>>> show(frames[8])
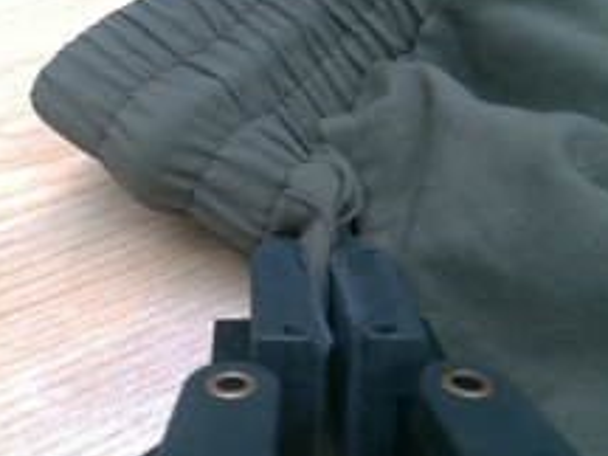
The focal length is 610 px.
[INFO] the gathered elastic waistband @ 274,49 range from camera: 11.9 centimeters
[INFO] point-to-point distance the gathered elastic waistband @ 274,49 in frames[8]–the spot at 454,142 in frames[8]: 3.9 centimeters
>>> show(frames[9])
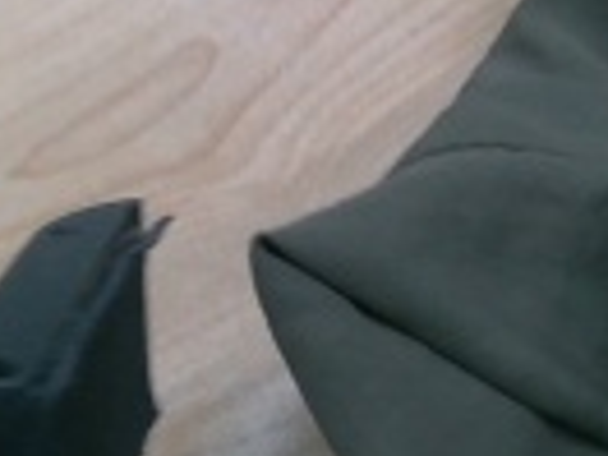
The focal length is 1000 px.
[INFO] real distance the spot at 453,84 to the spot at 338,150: 2.1 centimeters
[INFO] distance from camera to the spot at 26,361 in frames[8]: 10.7 centimeters
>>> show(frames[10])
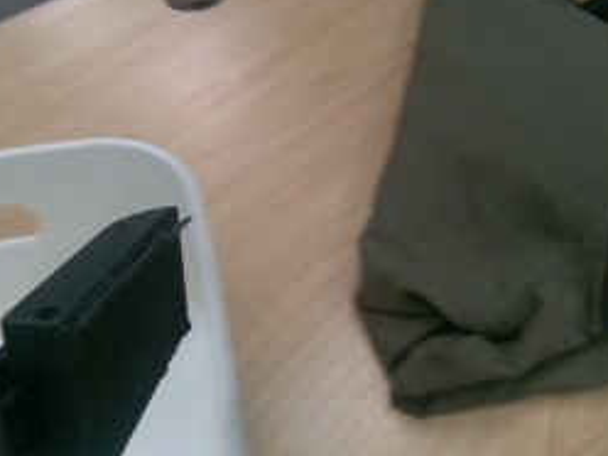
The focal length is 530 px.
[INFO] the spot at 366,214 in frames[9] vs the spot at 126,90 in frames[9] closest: the spot at 366,214 in frames[9]
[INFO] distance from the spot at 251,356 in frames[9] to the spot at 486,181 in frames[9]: 3.5 centimeters
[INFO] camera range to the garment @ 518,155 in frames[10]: 22.8 centimeters
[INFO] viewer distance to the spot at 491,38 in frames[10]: 28.8 centimeters
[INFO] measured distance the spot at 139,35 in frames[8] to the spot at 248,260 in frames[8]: 4.5 centimeters
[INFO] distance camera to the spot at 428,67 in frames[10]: 29.4 centimeters
